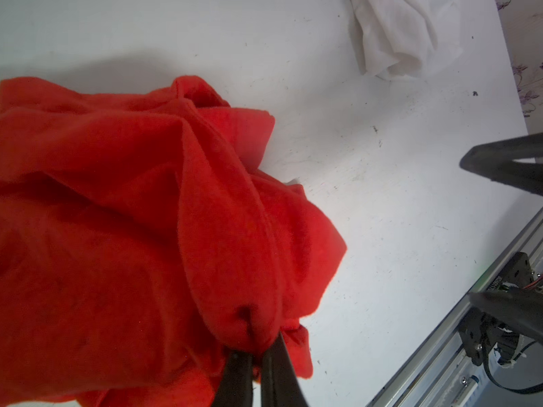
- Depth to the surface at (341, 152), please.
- 27 centimetres.
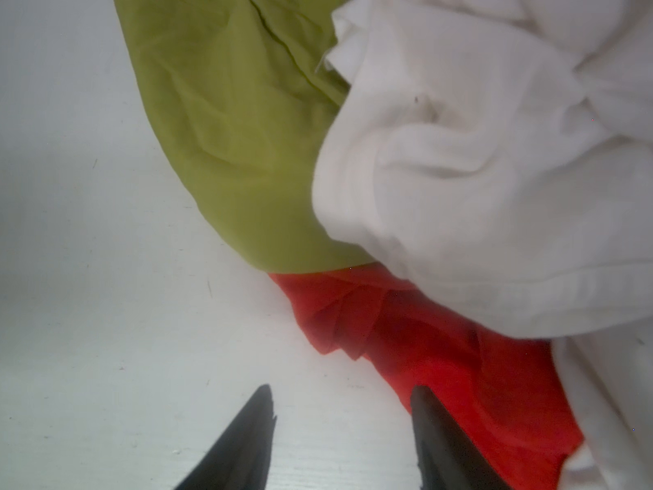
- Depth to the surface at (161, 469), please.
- 16 centimetres.
